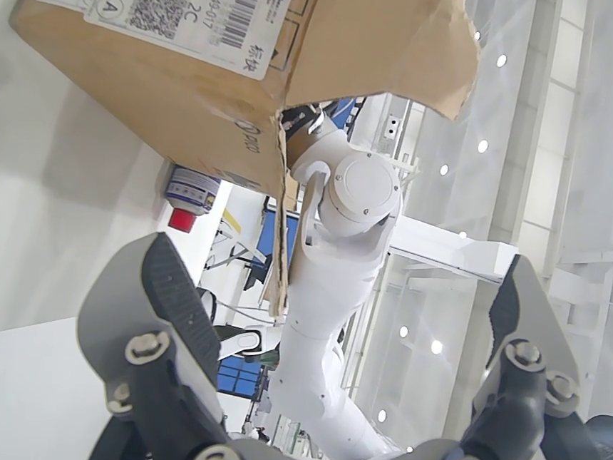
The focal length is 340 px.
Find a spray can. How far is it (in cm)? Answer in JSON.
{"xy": [192, 191], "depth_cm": 47.1}
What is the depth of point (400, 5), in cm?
15.7
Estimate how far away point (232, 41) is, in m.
0.189
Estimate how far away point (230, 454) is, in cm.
6.1
